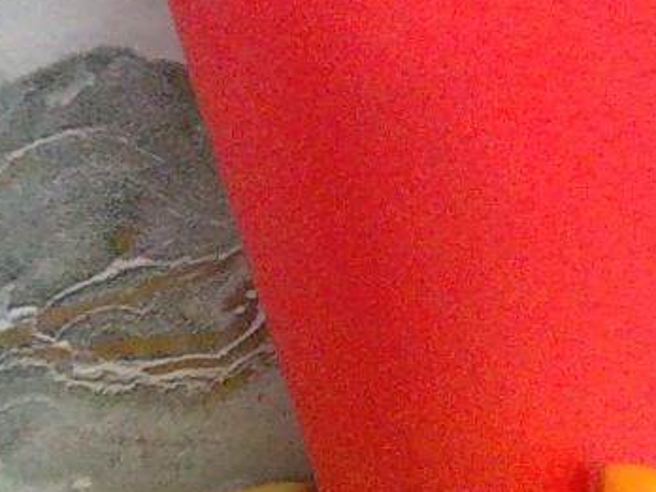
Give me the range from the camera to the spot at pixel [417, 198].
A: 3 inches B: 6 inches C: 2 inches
A
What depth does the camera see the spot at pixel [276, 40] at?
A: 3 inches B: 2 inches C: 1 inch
A
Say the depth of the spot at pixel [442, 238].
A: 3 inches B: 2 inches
A
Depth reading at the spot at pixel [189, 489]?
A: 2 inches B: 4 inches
B
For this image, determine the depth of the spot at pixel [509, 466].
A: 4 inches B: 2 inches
A
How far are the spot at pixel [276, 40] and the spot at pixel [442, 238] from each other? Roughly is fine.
1 inch
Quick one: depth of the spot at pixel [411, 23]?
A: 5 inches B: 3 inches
B
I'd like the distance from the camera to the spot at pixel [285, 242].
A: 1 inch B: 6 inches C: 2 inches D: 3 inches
D
